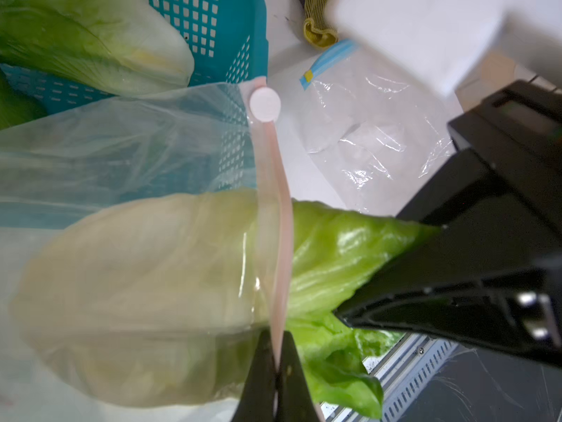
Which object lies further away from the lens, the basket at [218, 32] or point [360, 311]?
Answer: The basket at [218, 32].
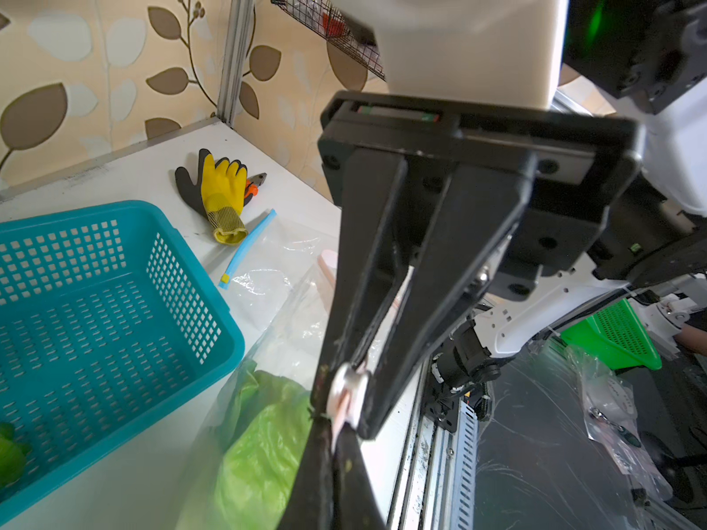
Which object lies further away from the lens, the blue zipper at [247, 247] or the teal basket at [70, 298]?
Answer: The blue zipper.
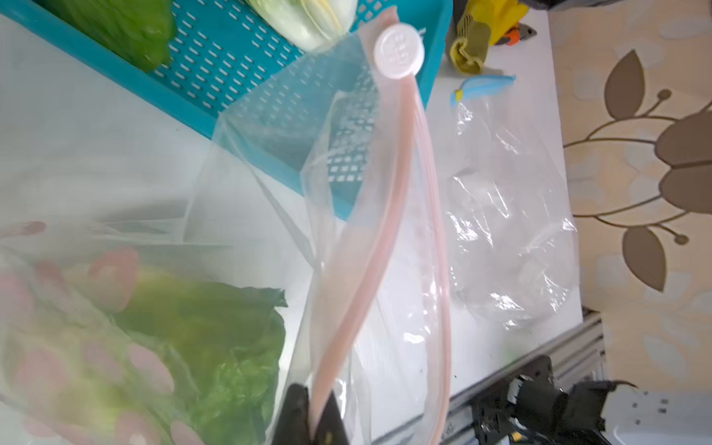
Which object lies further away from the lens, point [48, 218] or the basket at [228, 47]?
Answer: The basket at [228, 47].
